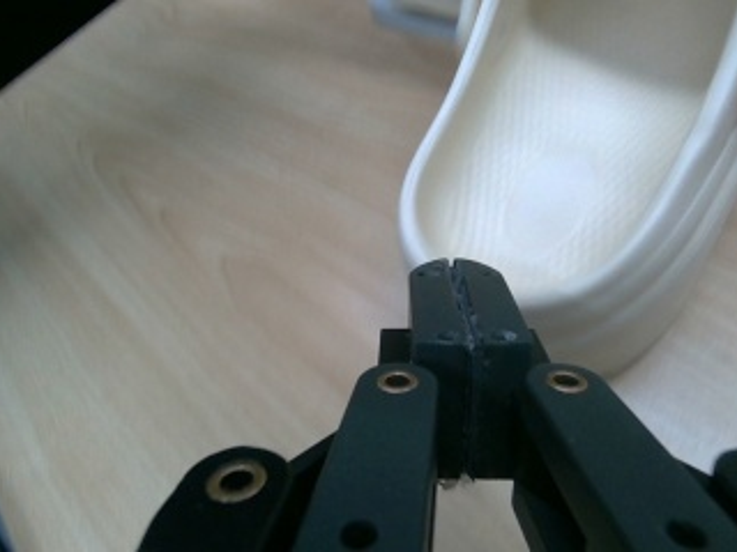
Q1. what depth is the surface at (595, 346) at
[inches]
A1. 5

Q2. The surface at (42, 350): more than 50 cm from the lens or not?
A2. No

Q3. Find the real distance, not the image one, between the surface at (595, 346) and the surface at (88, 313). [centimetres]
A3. 22

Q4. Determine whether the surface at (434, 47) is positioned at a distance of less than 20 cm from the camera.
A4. No

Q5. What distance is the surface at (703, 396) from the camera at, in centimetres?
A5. 13

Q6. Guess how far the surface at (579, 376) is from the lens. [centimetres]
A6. 7

